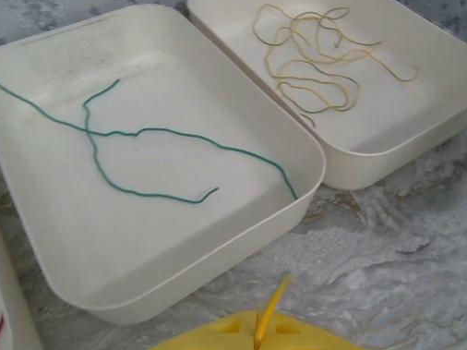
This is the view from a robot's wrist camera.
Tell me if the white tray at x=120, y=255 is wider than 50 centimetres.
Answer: no
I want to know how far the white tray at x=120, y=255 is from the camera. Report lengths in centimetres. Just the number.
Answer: 35.1
